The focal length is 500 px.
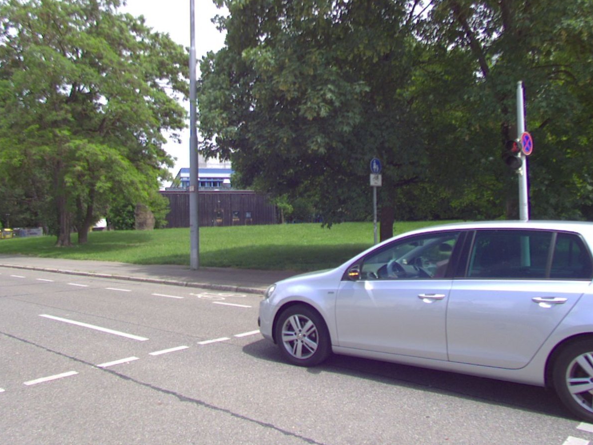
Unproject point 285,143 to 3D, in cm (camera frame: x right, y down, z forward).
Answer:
(-28, -181, 1177)

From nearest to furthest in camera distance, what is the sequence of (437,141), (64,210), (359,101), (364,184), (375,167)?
1. (359,101)
2. (375,167)
3. (364,184)
4. (437,141)
5. (64,210)

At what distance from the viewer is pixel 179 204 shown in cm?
5529

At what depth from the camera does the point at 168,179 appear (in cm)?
3413

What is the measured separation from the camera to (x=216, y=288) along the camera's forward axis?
1199 cm

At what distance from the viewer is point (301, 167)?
15.2m

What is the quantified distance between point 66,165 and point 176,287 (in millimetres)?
19998

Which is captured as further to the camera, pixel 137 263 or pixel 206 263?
pixel 137 263

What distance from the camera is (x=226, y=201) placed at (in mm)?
56940

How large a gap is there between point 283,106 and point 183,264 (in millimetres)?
8139

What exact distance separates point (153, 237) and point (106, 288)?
24.3 meters

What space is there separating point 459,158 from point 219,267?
28.3 ft

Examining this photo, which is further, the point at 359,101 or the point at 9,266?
the point at 9,266

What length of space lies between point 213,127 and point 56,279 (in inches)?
257

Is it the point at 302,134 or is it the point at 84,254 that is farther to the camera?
the point at 84,254

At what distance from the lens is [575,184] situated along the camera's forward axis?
13424mm

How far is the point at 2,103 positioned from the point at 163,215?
934 inches

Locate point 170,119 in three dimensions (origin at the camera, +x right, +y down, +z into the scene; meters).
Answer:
(-8.07, -6.40, 31.14)

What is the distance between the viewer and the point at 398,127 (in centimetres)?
1392

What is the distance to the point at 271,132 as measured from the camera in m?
12.1

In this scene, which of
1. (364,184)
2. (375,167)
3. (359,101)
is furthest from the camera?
(364,184)

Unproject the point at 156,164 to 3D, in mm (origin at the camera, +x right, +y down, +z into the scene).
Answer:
(-9615, -3876, 33417)

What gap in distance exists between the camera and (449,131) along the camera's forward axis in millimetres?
17115
